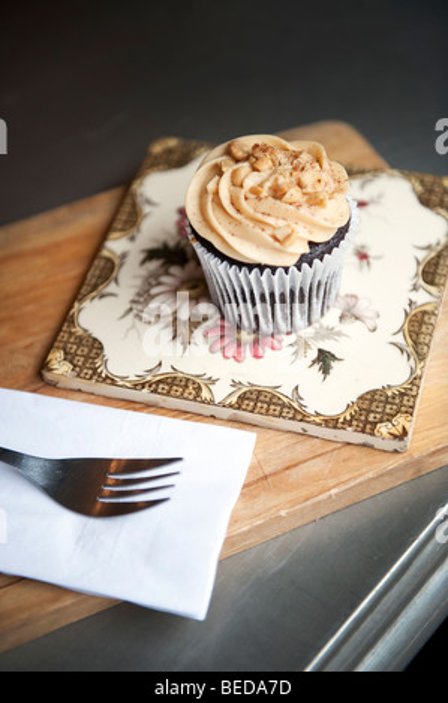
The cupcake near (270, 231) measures 3 in across.
